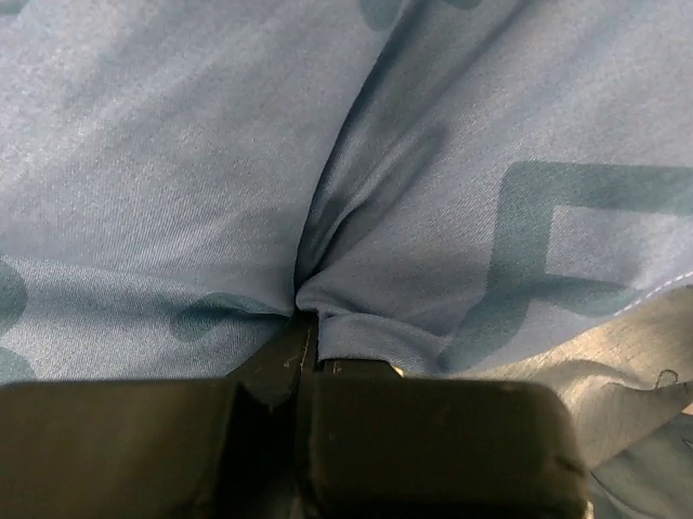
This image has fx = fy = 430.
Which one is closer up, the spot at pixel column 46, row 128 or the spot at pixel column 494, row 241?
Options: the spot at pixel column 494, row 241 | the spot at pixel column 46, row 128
the spot at pixel column 46, row 128
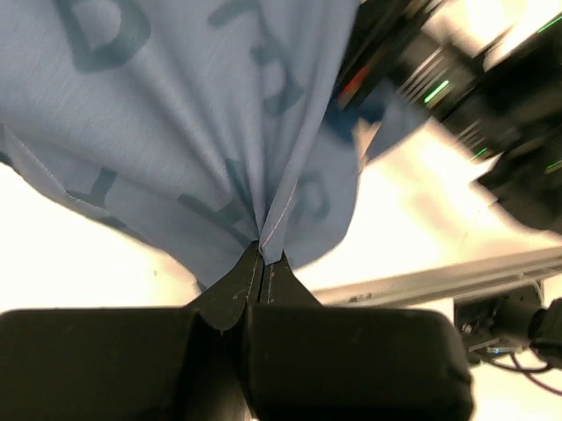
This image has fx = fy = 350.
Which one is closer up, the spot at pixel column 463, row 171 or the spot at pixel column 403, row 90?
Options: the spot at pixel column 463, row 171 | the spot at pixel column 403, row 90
the spot at pixel column 403, row 90
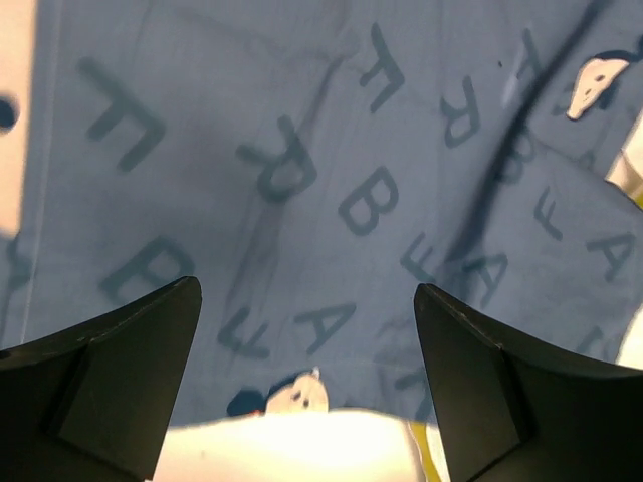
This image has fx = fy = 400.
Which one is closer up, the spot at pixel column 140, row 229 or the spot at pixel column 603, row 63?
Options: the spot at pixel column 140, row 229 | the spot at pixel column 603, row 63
the spot at pixel column 140, row 229
